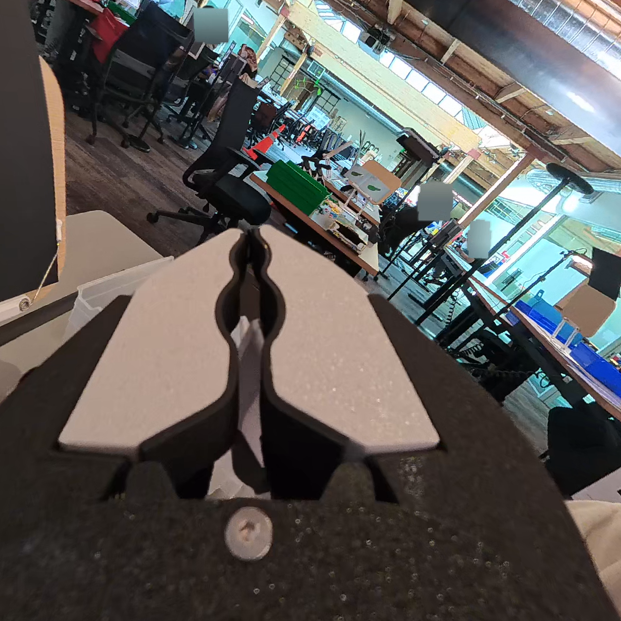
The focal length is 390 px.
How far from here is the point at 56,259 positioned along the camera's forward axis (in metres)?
0.35

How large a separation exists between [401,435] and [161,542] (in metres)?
0.04

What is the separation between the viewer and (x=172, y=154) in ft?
11.69

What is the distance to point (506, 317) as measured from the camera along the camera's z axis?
10.748 feet

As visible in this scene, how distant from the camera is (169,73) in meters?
2.95

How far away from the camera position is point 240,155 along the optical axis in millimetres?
1944

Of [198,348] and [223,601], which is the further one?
[198,348]

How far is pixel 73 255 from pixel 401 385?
0.69 metres

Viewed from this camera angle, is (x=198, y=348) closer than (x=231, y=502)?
No

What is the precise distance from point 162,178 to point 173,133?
1.55 metres

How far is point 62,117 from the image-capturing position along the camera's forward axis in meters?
0.33

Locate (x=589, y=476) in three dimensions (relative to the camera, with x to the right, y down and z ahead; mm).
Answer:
(484, 283, 830)

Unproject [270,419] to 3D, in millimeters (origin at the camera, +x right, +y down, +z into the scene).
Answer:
(-8, 19, 75)

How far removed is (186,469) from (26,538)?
0.03m

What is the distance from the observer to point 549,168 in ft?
11.61

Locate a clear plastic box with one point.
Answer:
[111,295]

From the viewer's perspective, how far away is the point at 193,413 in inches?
2.67
